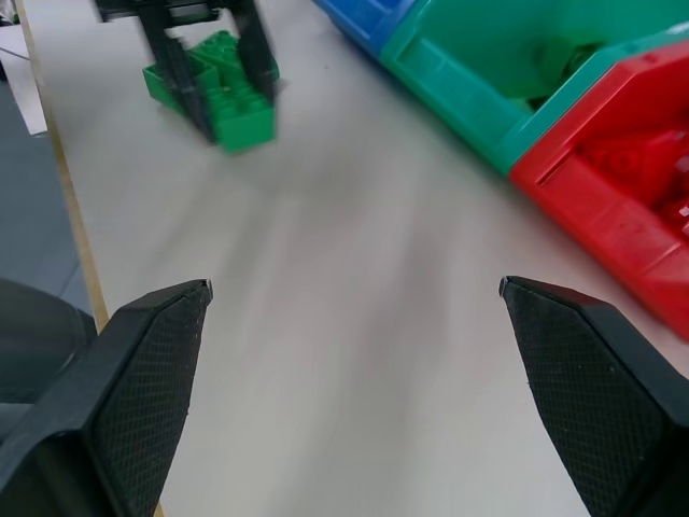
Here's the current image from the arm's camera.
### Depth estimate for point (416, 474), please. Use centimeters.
14.8

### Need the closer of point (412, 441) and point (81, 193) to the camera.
point (412, 441)

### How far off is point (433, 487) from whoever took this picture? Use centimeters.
14.5

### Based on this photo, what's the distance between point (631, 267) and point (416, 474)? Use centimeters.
13.0

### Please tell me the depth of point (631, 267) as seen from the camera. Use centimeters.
18.6

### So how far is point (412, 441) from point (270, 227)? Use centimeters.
11.8

